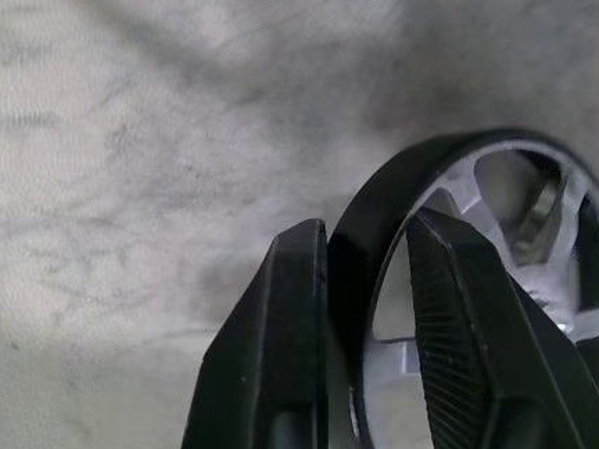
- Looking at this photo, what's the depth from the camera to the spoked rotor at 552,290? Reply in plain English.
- Relative to the camera, the spoked rotor at 552,290 sits at a depth of 0.118 metres.
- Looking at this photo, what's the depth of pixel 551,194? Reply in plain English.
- Relative to the camera, pixel 551,194 sits at a depth of 0.124 metres.
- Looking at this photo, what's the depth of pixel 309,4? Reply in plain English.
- Relative to the camera, pixel 309,4 sits at a depth of 0.117 metres.
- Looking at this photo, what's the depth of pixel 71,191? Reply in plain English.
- Relative to the camera, pixel 71,191 sits at a depth of 0.113 metres.
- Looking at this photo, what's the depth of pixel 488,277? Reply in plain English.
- Relative to the camera, pixel 488,277 sits at a depth of 0.073 metres.
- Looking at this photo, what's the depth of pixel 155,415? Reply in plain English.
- Relative to the camera, pixel 155,415 sits at a depth of 0.125 metres.
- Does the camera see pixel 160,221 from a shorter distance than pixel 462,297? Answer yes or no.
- no
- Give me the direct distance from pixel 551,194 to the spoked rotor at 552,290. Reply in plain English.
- The Euclidean distance from pixel 551,194 to the spoked rotor at 552,290 measures 0.023 metres.
